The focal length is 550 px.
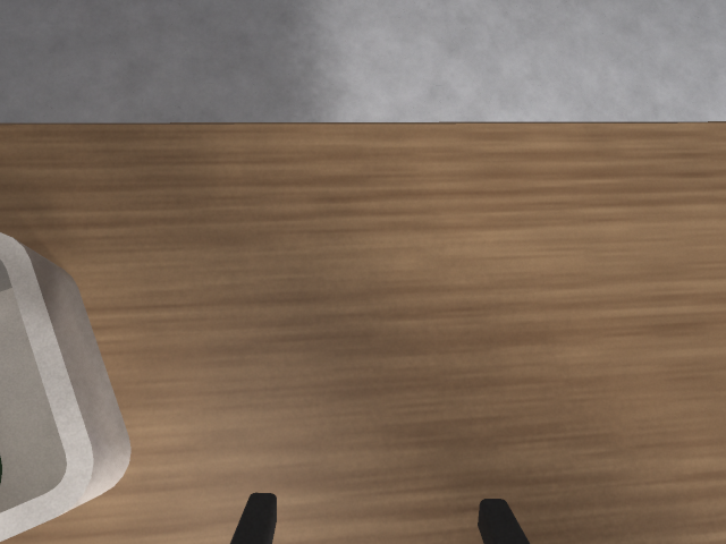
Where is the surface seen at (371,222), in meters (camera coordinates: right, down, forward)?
(0.004, -0.022, 0.240)

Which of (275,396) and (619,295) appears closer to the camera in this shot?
(275,396)

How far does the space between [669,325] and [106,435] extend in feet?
0.772

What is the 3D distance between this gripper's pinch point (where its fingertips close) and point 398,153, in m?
0.160

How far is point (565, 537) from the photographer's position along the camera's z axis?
221 mm

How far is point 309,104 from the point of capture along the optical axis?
3.208ft

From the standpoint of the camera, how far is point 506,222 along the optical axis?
250 mm

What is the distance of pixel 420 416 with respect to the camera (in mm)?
224

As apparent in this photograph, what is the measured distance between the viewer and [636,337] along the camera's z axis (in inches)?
9.69

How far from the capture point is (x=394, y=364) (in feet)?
0.745

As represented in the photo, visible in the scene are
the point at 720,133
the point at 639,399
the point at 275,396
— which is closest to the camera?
the point at 275,396

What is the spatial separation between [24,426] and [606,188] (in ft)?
0.869

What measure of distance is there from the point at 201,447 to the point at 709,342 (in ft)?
0.735

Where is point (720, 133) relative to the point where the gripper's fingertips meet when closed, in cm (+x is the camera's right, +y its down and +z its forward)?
(17.5, -13.0, 13.9)

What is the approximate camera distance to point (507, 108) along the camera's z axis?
1.036 meters

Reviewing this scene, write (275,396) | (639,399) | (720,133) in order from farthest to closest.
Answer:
(720,133) → (639,399) → (275,396)

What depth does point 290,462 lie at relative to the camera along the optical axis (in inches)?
8.36

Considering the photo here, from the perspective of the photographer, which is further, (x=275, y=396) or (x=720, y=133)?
(x=720, y=133)

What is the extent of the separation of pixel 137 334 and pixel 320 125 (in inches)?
4.70

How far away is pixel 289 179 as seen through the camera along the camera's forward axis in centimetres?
23.9

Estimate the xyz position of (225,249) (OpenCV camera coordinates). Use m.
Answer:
(-0.058, -0.009, 0.228)

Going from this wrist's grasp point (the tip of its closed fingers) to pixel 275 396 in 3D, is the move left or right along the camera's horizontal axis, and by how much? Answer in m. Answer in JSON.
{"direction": "left", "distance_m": 0.039}

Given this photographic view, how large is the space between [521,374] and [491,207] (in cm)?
7.5

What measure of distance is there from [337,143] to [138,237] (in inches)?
3.72

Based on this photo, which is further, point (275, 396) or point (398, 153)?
point (398, 153)

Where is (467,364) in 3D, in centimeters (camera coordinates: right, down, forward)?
(4.4, 3.9, 23.2)
